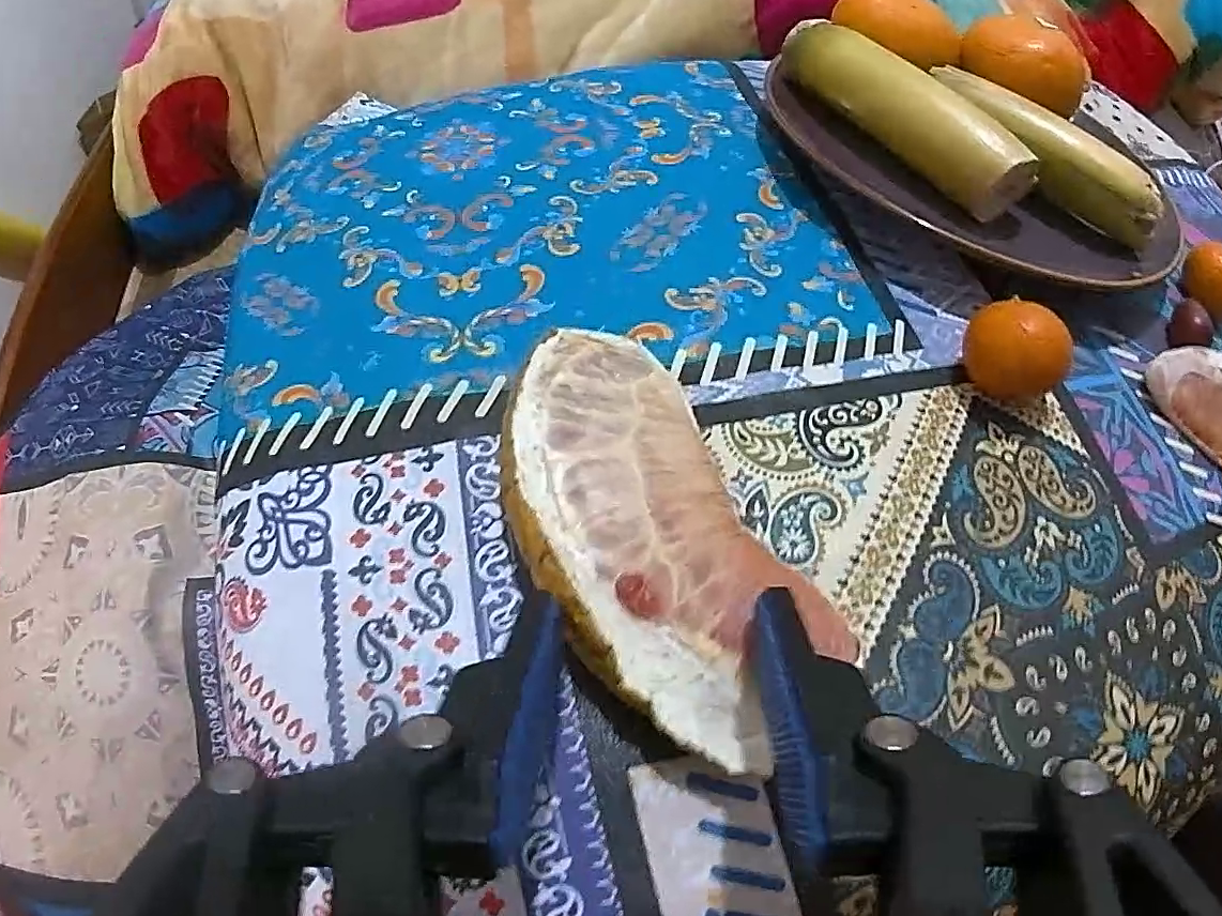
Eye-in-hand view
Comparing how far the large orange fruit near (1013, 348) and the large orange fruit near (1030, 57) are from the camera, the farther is the large orange fruit near (1030, 57).
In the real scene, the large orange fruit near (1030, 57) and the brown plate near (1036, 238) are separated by 98 mm, point to point.
